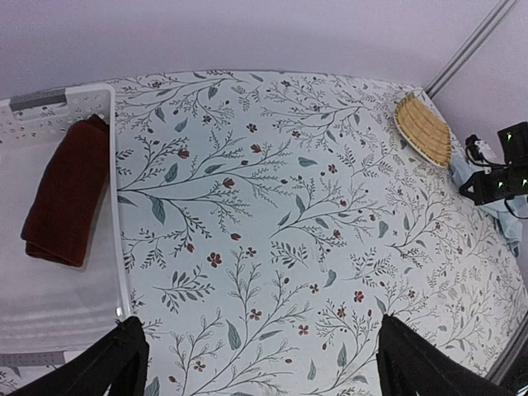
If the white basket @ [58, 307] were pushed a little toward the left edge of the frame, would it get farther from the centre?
yes
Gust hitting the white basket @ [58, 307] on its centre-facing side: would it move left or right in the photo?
left
